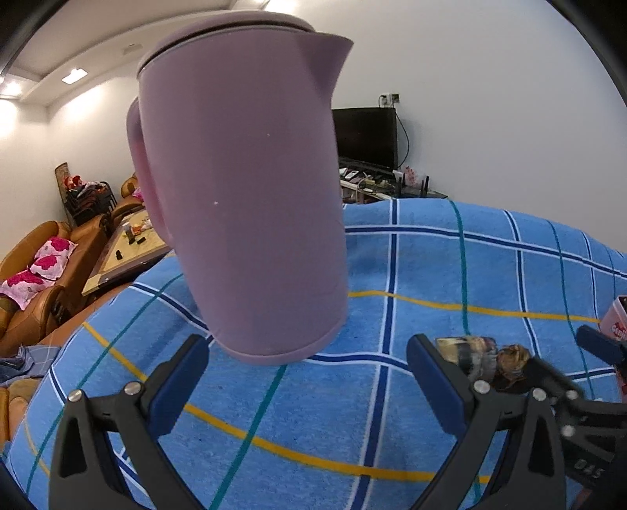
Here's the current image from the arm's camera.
- how far away is the tall lilac jug at (x=242, y=196) from the camera in this shot
[centimetres]
- 11.1 centimeters
- Let me know the depth of the spot at (x=379, y=163). [centimetres]
- 153.9 centimeters
- Can you see whether the spot at (x=462, y=171) or the spot at (x=353, y=252) is farther from the camera?
- The spot at (x=462, y=171)
- Along the viewing direction, how far away is the spot at (x=187, y=265), in centimetres?
- 14.3 centimeters
- Work out how far the spot at (x=353, y=252) is from the tall lilac jug at (x=242, y=196). [centimetres]
- 17.2 centimeters
- Where along the depth axis is the spot at (x=353, y=321), counting from the camera, in centimetres?
- 20.4 centimeters
- Which of these is closer to the viewer: the spot at (x=437, y=156) or the spot at (x=339, y=459)?
- The spot at (x=339, y=459)
